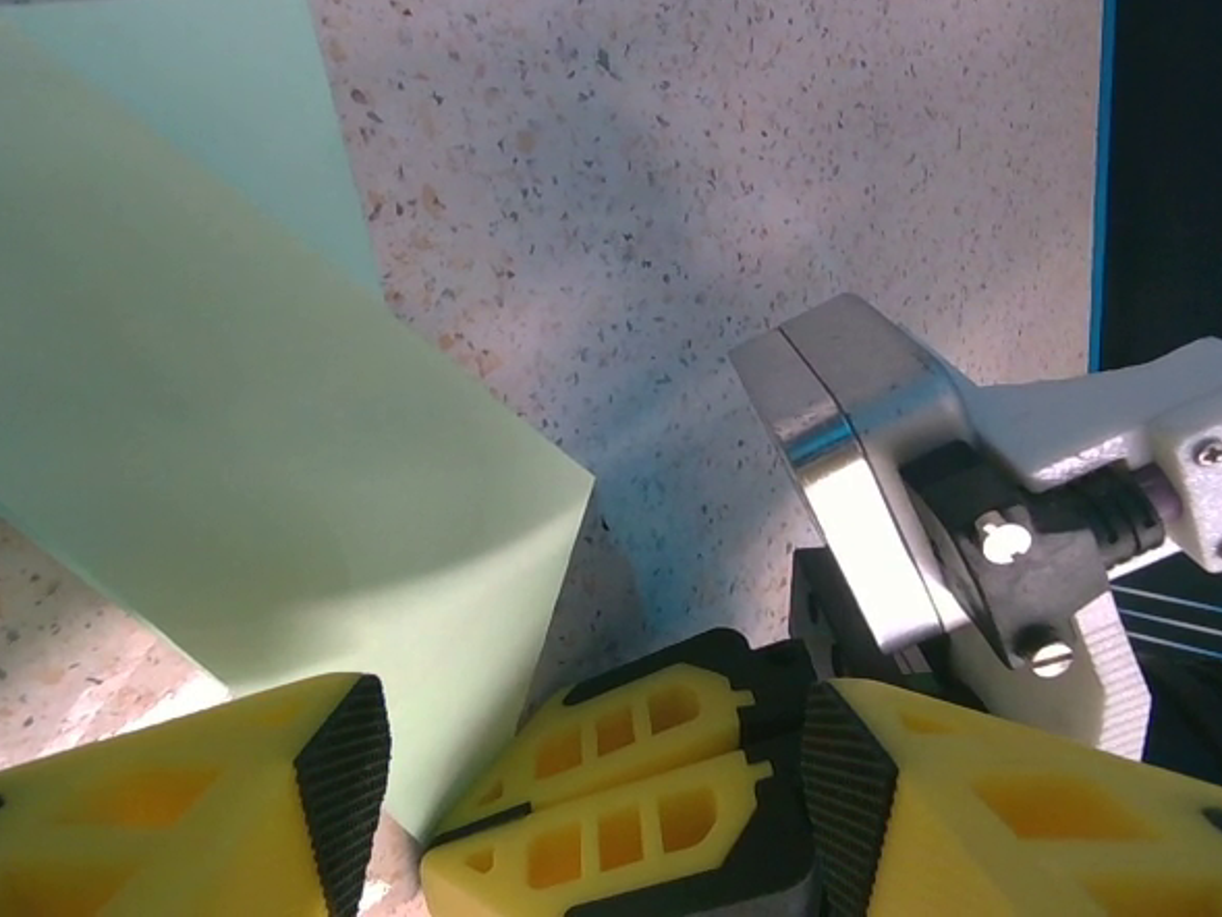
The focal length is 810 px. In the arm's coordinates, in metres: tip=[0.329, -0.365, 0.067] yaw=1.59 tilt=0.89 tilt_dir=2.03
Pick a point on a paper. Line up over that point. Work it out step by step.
Paper: at (218, 67)
Spot straight below the gripper: (341, 599)
Error right in the image ≈ -0.015 m
Error up in the image ≈ 0.078 m
Image right, in the arm's axes = (cos(yaw), sin(yaw)) = (cos(1.59), sin(1.59)) = (-0.019, 1.000)
Image up, in the arm's axes = (-sin(yaw), cos(yaw)) = (-1.000, -0.019)
Move = error right × image right + error up × image up = -0.015 × (-0.019, 1.000) + 0.078 × (-1.000, -0.019) = (-0.078, -0.016) m
New position = tip + move = (0.329, -0.365) + (-0.078, -0.016) = (0.251, -0.381) m
Distance to move = √((-0.078)² + (-0.016)²) = 0.080 m
Lined up before moving (within 0.02 m)? 0.080 ≥ 0.02, so no
